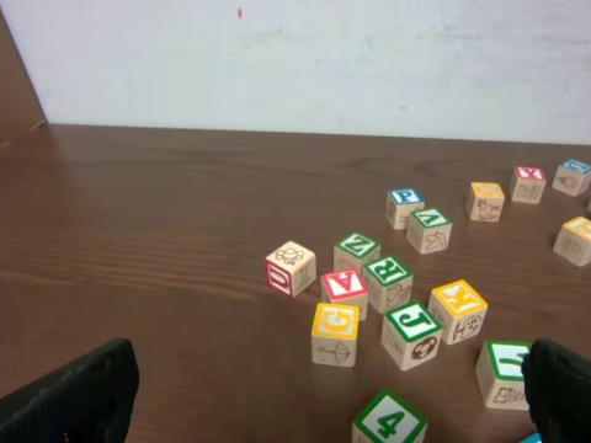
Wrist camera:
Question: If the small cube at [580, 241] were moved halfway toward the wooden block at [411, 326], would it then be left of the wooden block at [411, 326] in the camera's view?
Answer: No

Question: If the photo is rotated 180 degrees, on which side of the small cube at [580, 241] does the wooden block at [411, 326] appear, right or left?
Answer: Right

